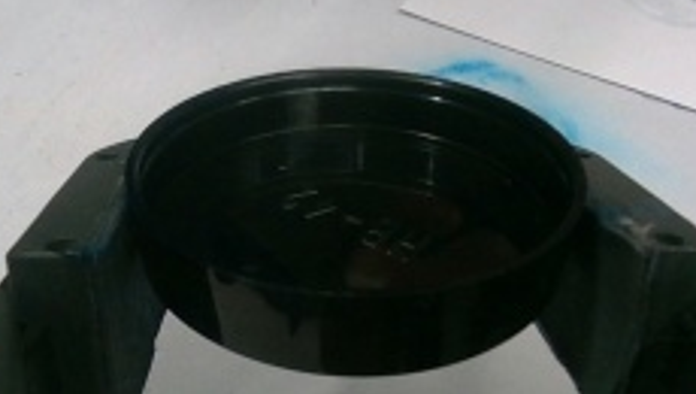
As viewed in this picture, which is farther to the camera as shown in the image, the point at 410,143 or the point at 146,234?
the point at 410,143

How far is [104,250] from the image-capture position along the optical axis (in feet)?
0.25

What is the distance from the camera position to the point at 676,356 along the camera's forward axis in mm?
81

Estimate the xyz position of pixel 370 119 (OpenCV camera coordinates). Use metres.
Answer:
(0.004, -0.013, 0.110)

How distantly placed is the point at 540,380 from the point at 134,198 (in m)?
0.09

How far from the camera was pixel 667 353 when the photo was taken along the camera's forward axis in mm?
81

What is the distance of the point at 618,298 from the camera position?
8.2cm

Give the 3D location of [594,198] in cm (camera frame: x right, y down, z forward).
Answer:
(3.3, 0.0, 9.1)

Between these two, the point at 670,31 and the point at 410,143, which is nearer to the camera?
the point at 410,143

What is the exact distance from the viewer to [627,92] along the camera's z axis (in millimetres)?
176

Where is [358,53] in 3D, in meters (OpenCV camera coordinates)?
(0.003, -0.041, 0.189)

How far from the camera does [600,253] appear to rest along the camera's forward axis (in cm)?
8.5

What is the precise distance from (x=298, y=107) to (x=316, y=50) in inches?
3.41

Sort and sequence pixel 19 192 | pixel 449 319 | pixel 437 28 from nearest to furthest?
pixel 449 319 < pixel 19 192 < pixel 437 28

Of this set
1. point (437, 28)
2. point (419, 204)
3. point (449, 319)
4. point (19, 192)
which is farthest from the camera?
point (437, 28)

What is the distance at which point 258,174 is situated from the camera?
0.11m

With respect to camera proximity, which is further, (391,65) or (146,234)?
(391,65)

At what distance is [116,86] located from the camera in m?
0.19

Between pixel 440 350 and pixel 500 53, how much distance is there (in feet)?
0.42

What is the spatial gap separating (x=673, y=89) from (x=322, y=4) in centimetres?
10.0

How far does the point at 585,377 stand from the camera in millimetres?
90
